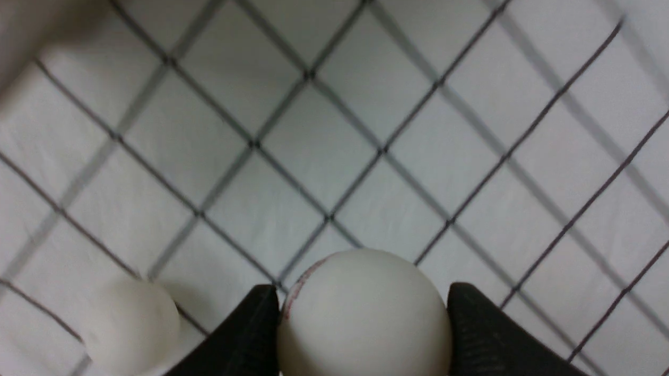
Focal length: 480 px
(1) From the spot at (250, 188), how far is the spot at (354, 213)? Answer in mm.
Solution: 51 millimeters or so.
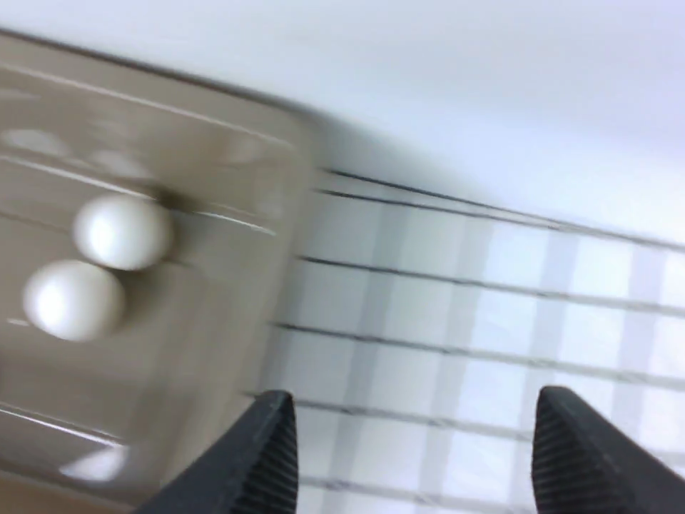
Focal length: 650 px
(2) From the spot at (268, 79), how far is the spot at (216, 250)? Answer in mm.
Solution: 121 millimeters or so.
